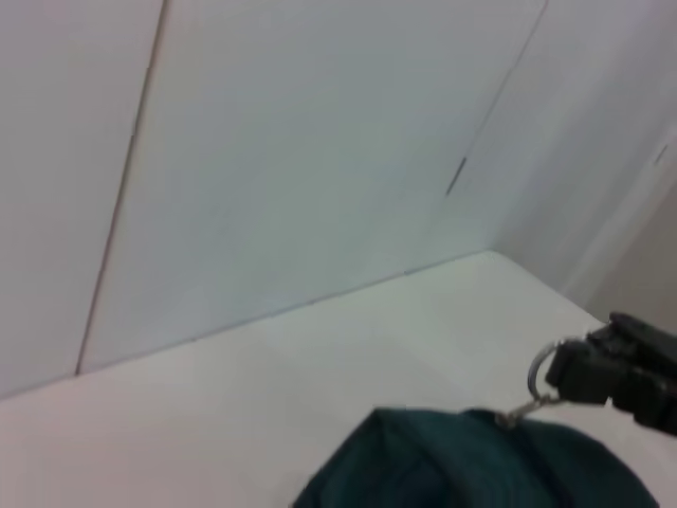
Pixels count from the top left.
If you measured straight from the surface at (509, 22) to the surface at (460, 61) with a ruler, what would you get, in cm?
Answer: 5.7 centimeters or so.
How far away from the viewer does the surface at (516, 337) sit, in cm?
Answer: Estimated at 69.3 centimeters.
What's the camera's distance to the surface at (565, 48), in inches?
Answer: 24.8 inches.
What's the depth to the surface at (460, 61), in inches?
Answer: Close to 20.1 inches.
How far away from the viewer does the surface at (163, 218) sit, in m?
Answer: Roughly 0.386 meters.
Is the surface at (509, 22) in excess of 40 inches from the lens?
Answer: no
